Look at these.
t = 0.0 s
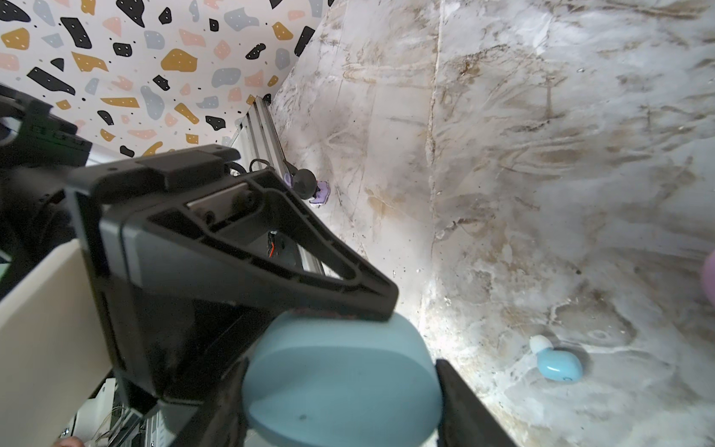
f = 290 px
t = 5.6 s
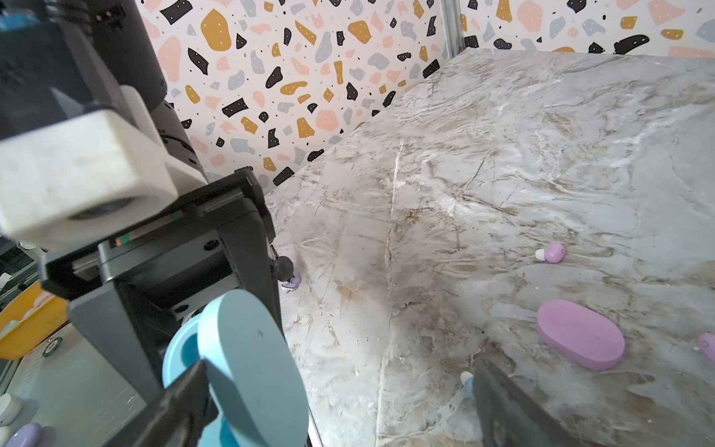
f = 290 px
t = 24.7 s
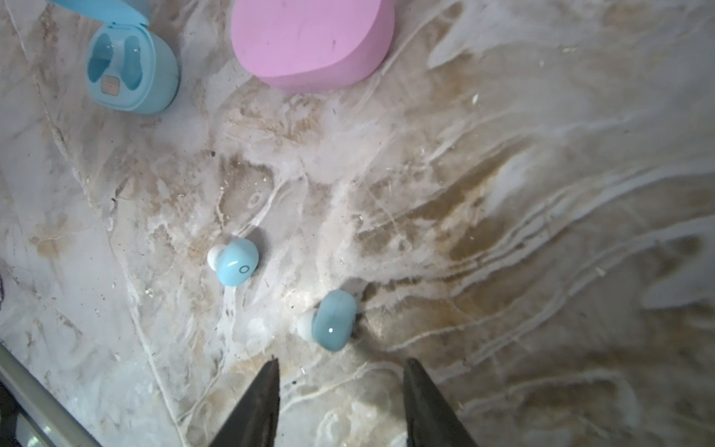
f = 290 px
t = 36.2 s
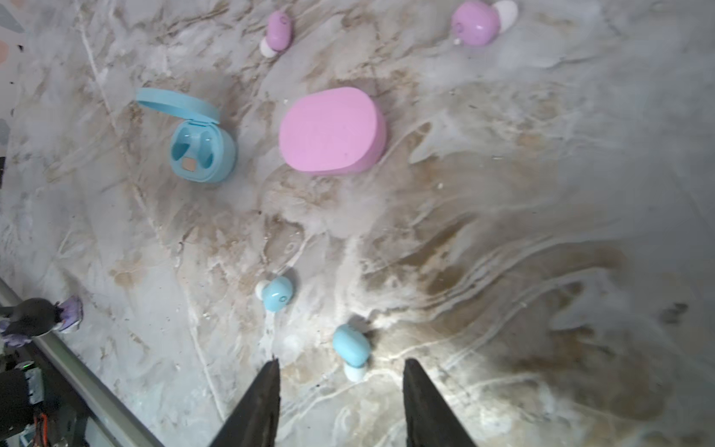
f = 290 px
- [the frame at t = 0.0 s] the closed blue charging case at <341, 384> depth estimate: 8.1 cm.
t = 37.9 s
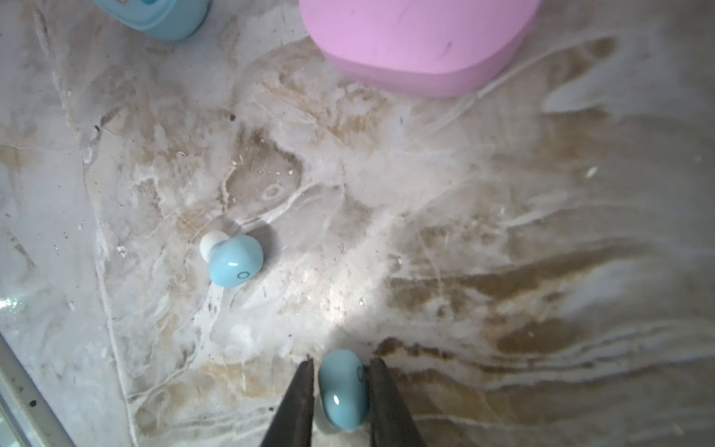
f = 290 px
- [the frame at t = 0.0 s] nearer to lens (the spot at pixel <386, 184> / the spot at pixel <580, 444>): The spot at pixel <580, 444>.
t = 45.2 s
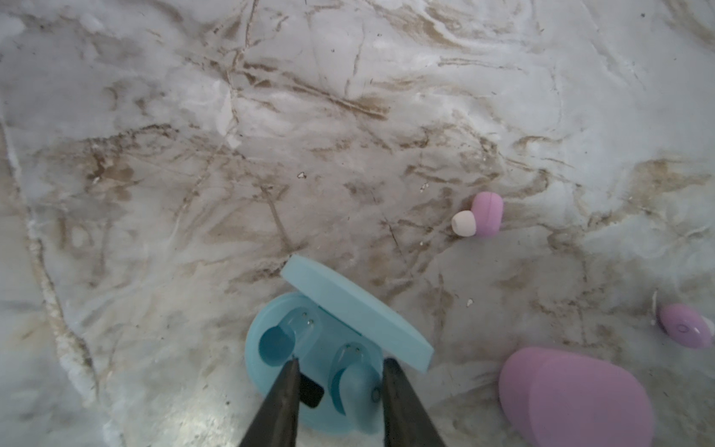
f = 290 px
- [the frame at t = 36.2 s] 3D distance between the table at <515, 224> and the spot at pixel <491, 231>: 1.0 cm.
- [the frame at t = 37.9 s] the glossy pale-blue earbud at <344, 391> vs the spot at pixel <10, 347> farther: The spot at pixel <10, 347>.
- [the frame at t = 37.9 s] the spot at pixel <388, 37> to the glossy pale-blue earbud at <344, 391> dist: 9.1 cm.
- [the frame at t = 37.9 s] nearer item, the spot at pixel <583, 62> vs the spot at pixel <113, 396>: The spot at pixel <583, 62>.
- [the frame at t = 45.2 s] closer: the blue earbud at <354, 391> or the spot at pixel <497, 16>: The blue earbud at <354, 391>.
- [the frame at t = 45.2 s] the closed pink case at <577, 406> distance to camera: 12.6 cm.
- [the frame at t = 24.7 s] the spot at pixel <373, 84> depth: 11.0 cm.
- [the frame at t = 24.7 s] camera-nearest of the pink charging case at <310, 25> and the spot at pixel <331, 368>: The pink charging case at <310, 25>.
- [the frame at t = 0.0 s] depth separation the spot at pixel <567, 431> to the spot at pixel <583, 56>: 3.4 cm.
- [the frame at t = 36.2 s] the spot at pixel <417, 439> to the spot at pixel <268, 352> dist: 13.3 cm.
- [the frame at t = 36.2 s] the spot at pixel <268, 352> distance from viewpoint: 19.0 cm.
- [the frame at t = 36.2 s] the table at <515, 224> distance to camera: 13.5 cm.
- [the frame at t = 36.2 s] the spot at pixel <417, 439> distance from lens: 8.3 cm.
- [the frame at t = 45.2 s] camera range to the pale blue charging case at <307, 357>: 11.5 cm.
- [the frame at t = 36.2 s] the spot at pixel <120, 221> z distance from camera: 26.6 cm.
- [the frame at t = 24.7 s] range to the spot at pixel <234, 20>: 10.2 cm.
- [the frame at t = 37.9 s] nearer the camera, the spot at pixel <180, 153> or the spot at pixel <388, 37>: The spot at pixel <388, 37>.
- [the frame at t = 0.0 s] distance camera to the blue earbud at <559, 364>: 17.4 cm.
